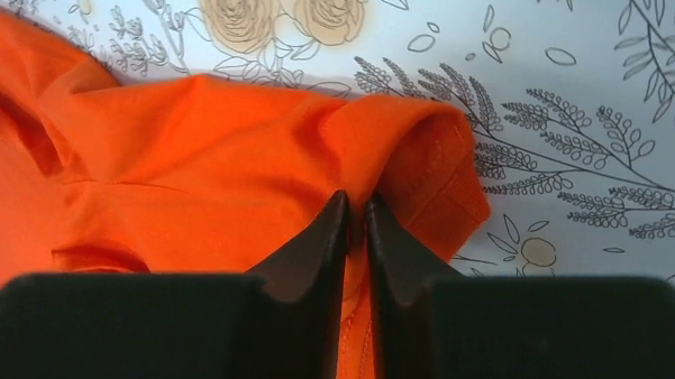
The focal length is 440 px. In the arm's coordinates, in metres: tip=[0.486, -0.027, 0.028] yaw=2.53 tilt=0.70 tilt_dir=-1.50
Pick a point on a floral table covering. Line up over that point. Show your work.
Floral table covering: at (584, 3)
Spot straight below the gripper: (373, 184)
Offset right in the image: about 0.060 m
Offset up in the image: about 0.064 m
Image right, in the arm's axes = (cos(yaw), sin(yaw)) = (cos(2.53), sin(2.53)) = (-0.819, 0.574)
Image up, in the arm's axes = (-sin(yaw), cos(yaw)) = (-0.574, -0.819)
Move = offset right * image right + offset up * image up = 0.060 * (-0.819, 0.574) + 0.064 * (-0.574, -0.819) = (-0.086, -0.018) m
Target = tip + move = (0.486, -0.027) + (-0.086, -0.018) = (0.400, -0.045) m
Length of the move = sqrt((-0.086)^2 + (-0.018)^2) = 0.088 m
Lined up to begin with (within 0.02 m)? 0.088 >= 0.02, so no
